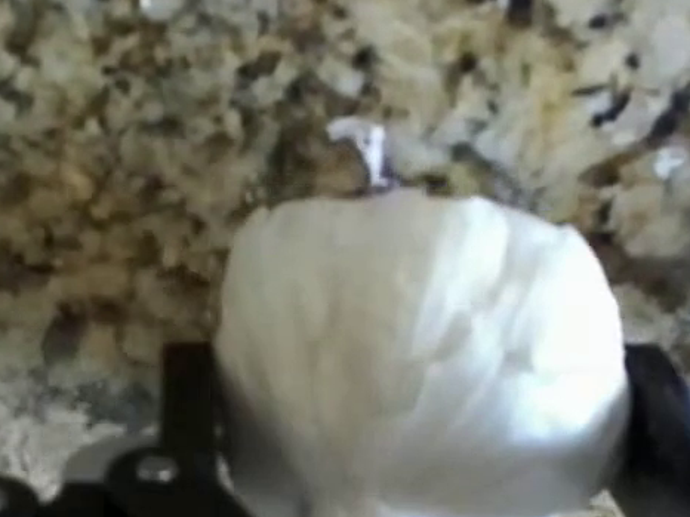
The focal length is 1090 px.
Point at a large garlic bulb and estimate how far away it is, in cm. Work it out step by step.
Location: (418, 334)
Endpoints: (232, 416), (624, 374)
Span in pixels = sqrt((624 - 232)**2 + (416 - 374)**2) = 394 px
Actual span ~ 5.2 cm
Distance from the camera = focal length * actual span / span in pixels = 1090 * 5.2 / 394 = 14.4 cm
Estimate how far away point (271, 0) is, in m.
0.15
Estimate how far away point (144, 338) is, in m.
0.18
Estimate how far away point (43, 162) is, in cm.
16.8
